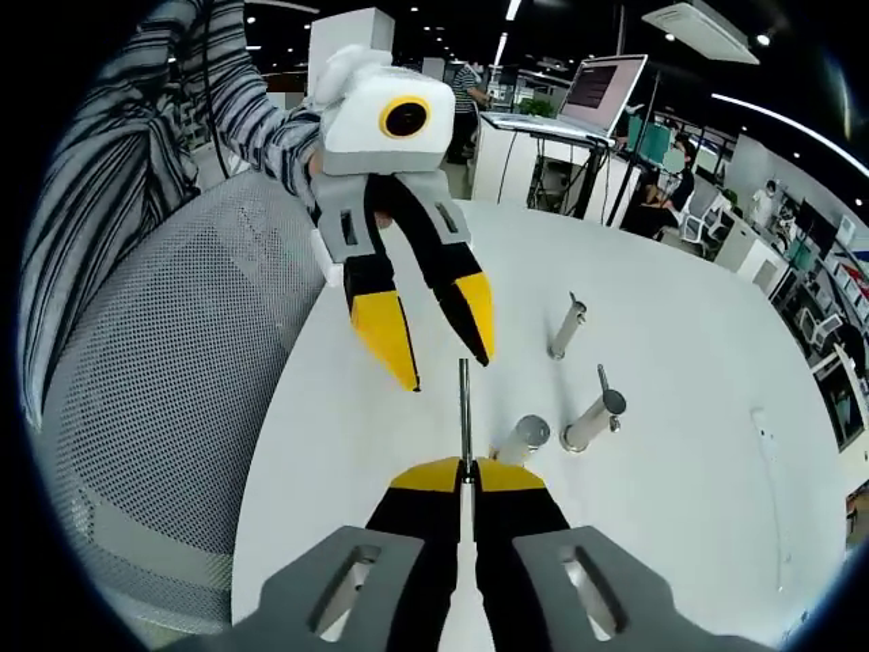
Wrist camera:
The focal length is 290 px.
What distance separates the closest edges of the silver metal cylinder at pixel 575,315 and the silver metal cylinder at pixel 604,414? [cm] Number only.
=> 5
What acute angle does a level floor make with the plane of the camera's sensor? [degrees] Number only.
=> 43
